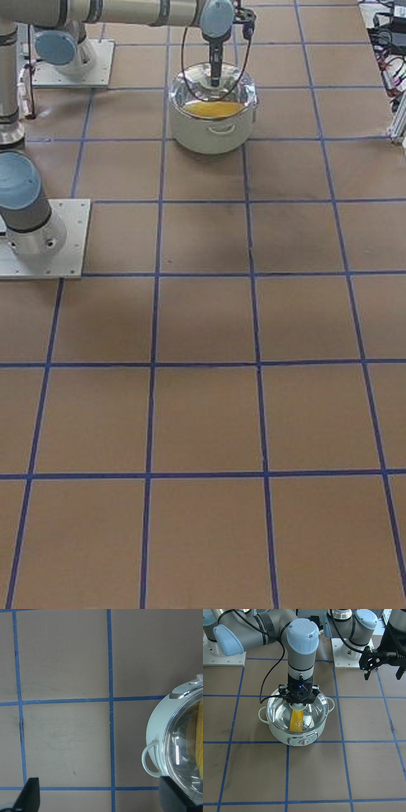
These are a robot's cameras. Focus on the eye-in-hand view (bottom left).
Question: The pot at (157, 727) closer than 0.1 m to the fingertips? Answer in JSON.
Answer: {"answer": false}

